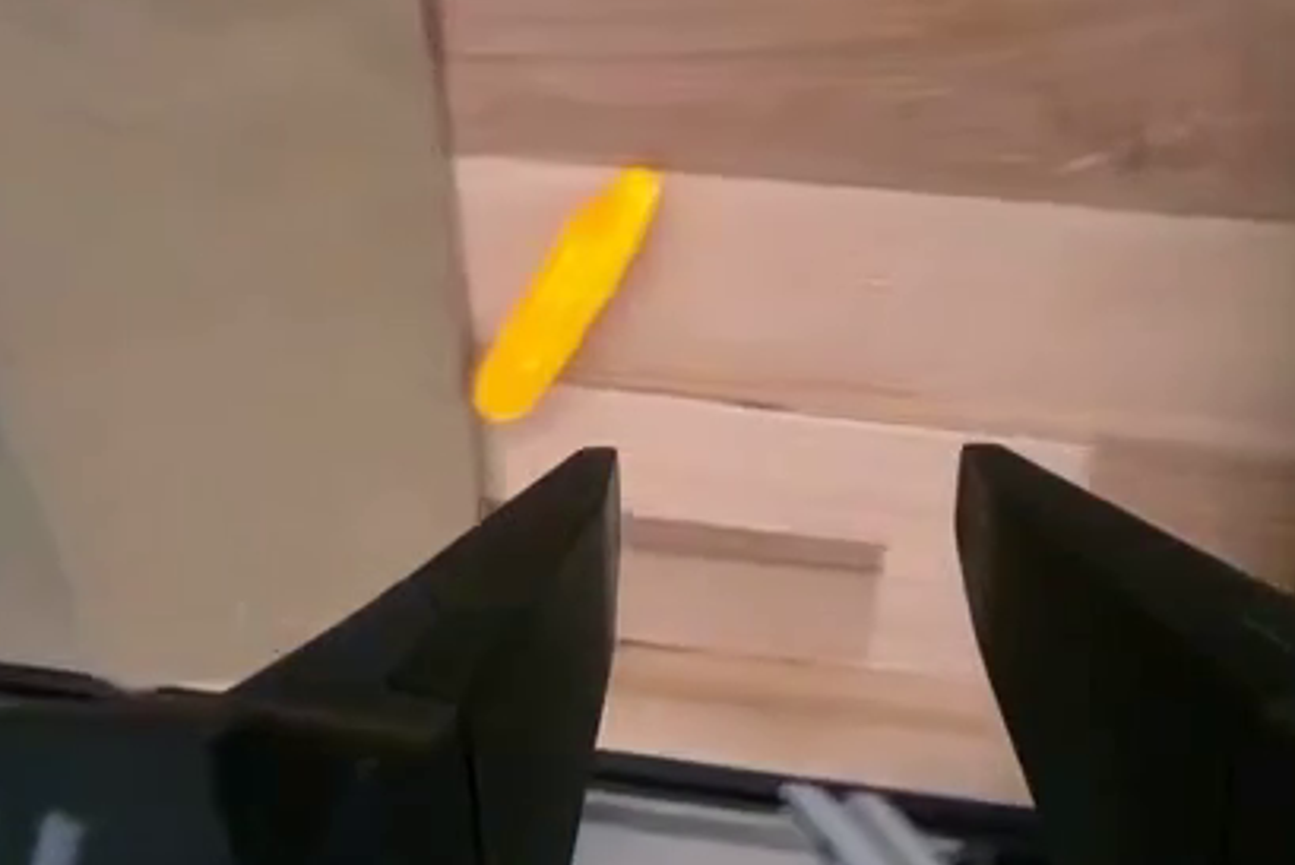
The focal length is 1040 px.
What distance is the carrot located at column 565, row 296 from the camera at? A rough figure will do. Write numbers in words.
Twenty centimetres
